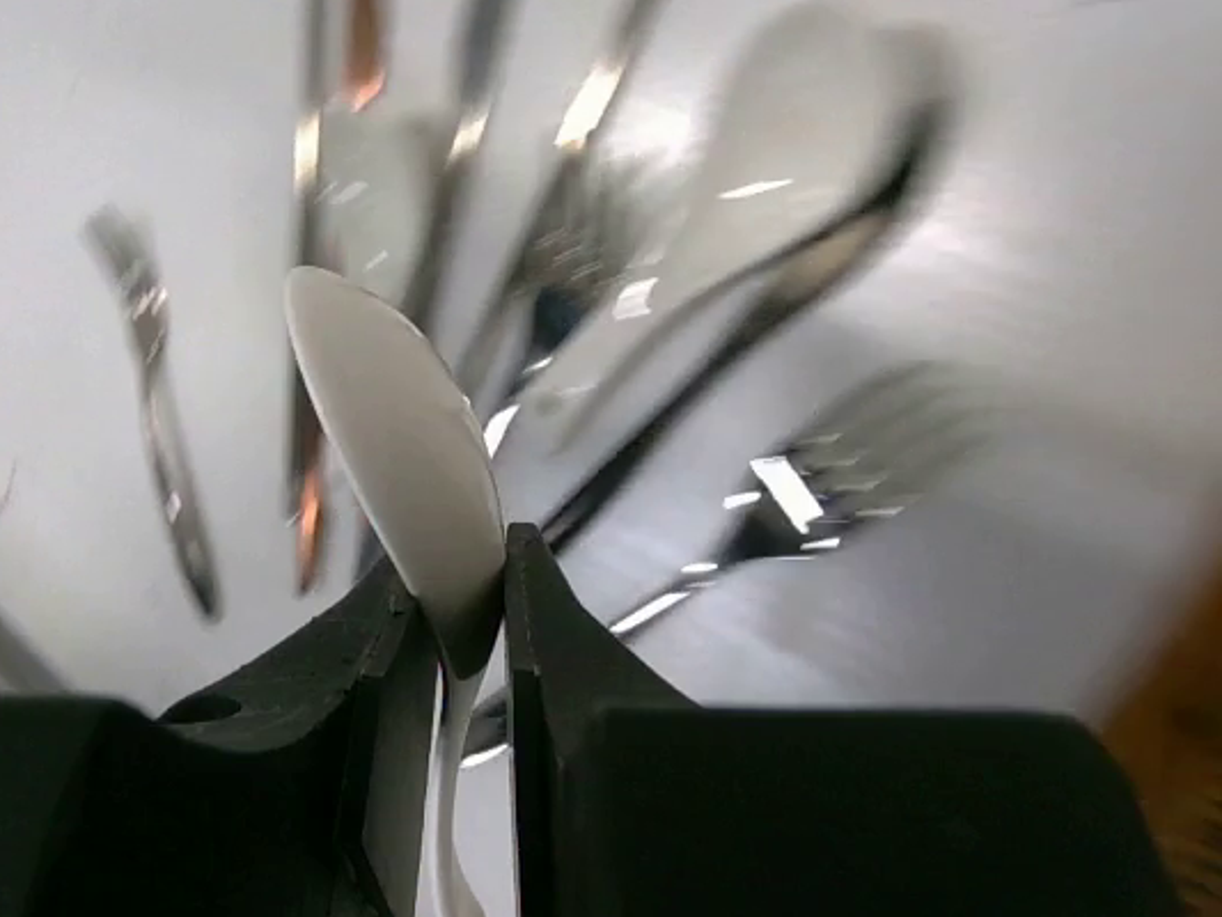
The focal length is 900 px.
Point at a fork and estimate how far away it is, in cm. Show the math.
Location: (883, 443)
Endpoints: (751, 461), (817, 554)
Size in the image = √((817 − 751)² + (554 − 461)²) = 114 px
Physical size ≈ 2.7 cm
Distance = focal length × physical size ÷ size in the image = 900 × 2.7 ÷ 114 = 21.3 cm
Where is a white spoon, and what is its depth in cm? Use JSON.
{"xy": [393, 411], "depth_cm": 9.7}
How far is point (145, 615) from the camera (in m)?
0.383
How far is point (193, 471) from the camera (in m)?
0.350
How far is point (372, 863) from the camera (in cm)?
7.5
